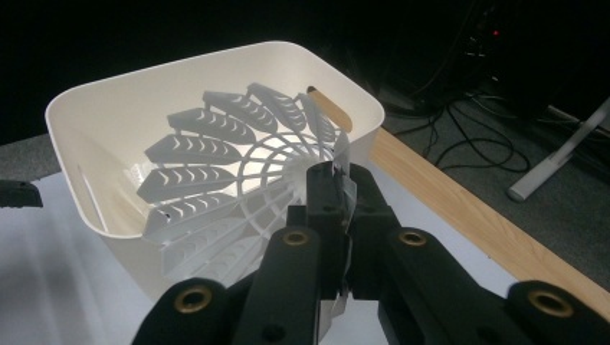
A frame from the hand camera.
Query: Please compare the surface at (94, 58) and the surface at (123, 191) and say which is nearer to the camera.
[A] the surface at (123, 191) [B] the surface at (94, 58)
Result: [A]
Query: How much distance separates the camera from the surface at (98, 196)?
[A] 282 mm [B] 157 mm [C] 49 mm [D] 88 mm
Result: [A]
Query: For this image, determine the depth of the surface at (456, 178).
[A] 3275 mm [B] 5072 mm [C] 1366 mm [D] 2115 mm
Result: [C]
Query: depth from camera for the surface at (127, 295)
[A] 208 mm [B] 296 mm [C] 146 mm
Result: [B]
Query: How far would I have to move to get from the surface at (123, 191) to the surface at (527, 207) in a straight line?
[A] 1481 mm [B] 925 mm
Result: [A]
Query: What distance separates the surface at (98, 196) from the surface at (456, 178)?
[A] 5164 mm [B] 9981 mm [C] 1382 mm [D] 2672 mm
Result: [C]
